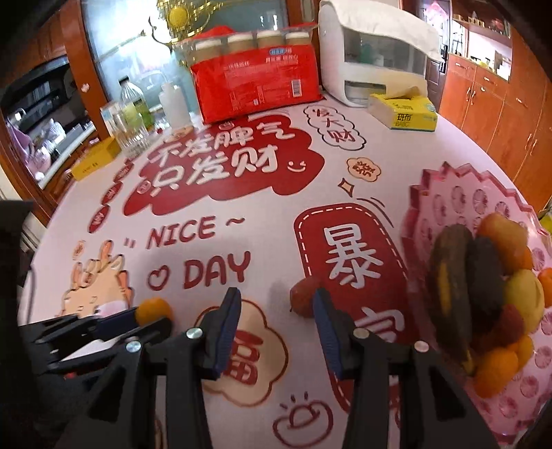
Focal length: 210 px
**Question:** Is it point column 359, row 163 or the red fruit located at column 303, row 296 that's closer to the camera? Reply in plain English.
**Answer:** Of point column 359, row 163 and the red fruit located at column 303, row 296, the camera is closer to the red fruit located at column 303, row 296.

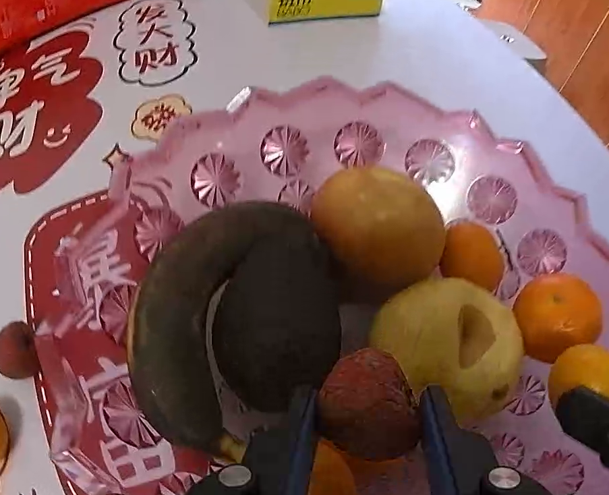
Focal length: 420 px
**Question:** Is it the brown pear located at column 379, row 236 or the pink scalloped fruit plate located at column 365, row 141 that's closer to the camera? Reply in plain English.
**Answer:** Of the brown pear located at column 379, row 236 and the pink scalloped fruit plate located at column 365, row 141, the camera is closer to the brown pear.

